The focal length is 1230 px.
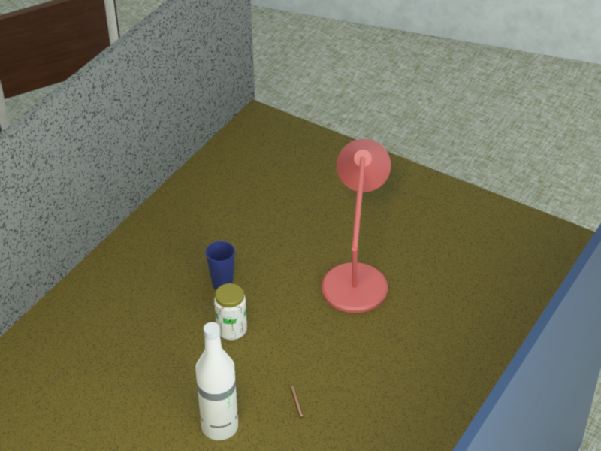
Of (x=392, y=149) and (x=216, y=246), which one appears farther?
(x=392, y=149)

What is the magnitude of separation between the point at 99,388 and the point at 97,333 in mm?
159

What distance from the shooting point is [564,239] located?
9.633 feet

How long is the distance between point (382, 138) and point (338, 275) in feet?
5.594

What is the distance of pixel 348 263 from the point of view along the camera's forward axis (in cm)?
285.7

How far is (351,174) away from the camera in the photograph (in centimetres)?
282.8

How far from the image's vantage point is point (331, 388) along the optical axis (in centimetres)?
261.3

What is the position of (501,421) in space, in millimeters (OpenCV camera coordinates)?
(385, 375, 2357)

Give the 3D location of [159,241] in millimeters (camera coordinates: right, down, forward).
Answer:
(-337, 39, 2940)

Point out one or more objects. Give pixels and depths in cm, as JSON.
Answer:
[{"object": "jar", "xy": [231, 311], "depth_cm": 264.3}]

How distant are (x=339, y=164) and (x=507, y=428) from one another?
2.509 ft

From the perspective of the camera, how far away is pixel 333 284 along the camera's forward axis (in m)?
2.809

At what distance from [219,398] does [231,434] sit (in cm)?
12.7

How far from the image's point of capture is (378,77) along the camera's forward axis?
473.6 cm

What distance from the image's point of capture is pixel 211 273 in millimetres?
2785

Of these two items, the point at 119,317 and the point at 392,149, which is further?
the point at 392,149

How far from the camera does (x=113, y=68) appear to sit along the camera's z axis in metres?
2.720

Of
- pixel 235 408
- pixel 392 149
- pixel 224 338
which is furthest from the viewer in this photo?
pixel 392 149
